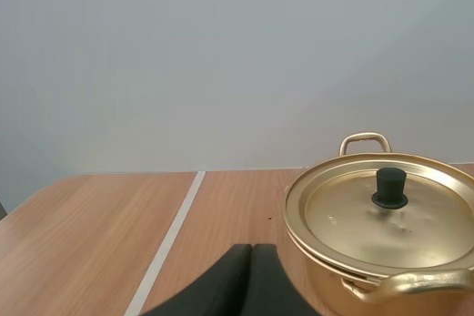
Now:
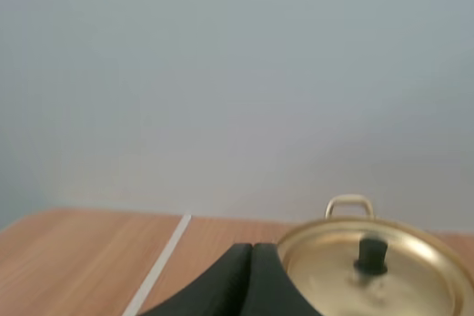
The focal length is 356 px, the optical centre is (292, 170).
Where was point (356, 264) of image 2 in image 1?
[374, 198]
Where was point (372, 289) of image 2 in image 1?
[393, 220]
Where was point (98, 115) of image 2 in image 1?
[97, 77]
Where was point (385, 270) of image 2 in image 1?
[405, 202]
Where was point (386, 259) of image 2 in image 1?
[405, 191]
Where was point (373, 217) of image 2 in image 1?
[389, 151]
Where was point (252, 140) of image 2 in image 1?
[257, 87]
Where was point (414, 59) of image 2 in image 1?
out of view
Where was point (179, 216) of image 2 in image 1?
[194, 173]
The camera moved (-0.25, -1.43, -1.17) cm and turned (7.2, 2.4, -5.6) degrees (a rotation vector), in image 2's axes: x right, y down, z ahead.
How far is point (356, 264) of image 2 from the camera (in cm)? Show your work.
Match in image 1: (374, 198)
Lens distortion: small
With the camera's turn undone = (374, 198) rotated by (-7.2, -2.4, 5.6) degrees = (355, 250)
Parallax in y = 250 - 264 = -14 px
Pixels from centre = 250 - 170 = 80 px
Depth = (focal length × move down - pixels from centre × move ahead) / parallax = (356 × (-1.43) - 80 × (-1.17)) / (-14) = (-509.08 - (-93.6)) / (-14) = -415.48 / (-14) = 29.7 cm
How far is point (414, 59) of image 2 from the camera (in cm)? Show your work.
Match in image 1: out of view, so can't triangulate
Depth by eye ≈ 41.4 cm
